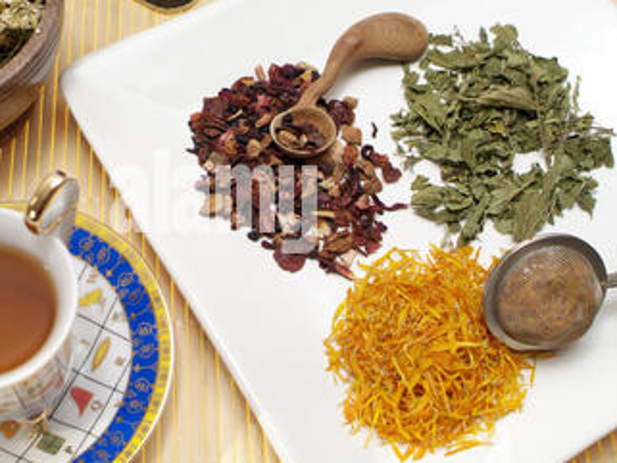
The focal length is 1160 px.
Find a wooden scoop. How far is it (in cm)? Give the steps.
Pixel: (346, 50)
Opposite edges: (277, 145), (408, 16)
Size in pixels = √((408 − 277)² + (145 − 16)²) = 184 px
Real size ≈ 9.4 cm
Distance from the camera = focal length × real size / size in pixels = 1160 × 9.4 / 184 = 59.3 cm
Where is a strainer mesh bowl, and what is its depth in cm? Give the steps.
Pixel: (546, 296)
Opposite edges: (496, 321), (594, 269)
Size in pixels = √((594 − 496)² + (321 − 269)²) = 111 px
Real size ≈ 4.9 cm
Distance from the camera = focal length × real size / size in pixels = 1160 × 4.9 / 111 = 51.2 cm
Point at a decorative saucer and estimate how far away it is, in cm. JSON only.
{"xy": [18, 450], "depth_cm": 48.4}
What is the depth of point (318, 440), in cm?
49.4
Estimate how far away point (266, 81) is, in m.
0.593
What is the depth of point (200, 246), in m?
0.536
